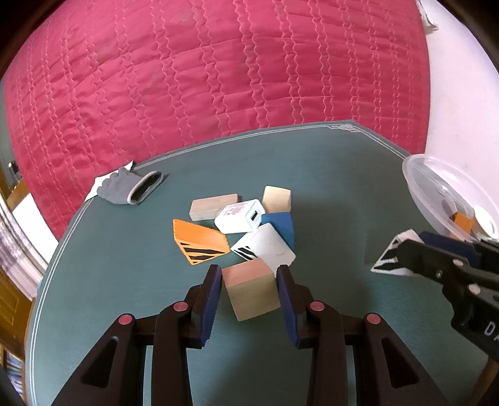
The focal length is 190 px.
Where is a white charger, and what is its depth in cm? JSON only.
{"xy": [239, 215], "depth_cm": 18.0}
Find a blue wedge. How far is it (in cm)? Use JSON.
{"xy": [281, 225], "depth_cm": 16.7}
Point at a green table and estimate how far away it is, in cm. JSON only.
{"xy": [312, 156], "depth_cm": 31.6}
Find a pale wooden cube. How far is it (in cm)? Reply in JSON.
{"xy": [251, 290], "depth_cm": 11.1}
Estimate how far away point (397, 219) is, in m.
0.182
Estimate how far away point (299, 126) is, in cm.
45.4
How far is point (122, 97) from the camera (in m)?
0.335
